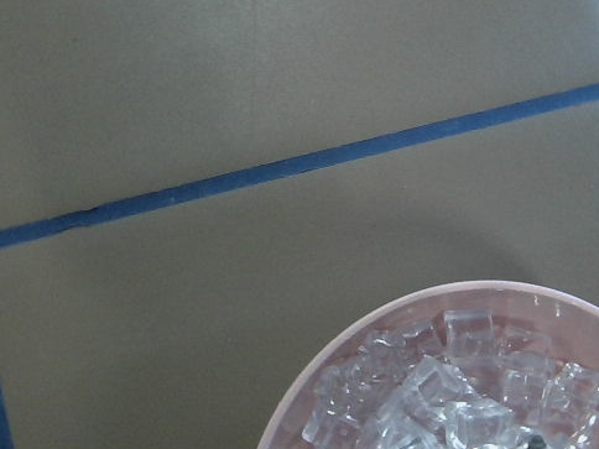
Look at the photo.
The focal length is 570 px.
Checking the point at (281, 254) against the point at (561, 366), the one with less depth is the point at (561, 366).
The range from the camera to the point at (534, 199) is 13.1 in.
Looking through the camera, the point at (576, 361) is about 10.8 in away.
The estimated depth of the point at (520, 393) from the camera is 10.5 in.
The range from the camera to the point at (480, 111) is 13.3 in.
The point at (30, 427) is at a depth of 12.4 in.
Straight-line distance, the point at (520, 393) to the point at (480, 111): 6.5 in.
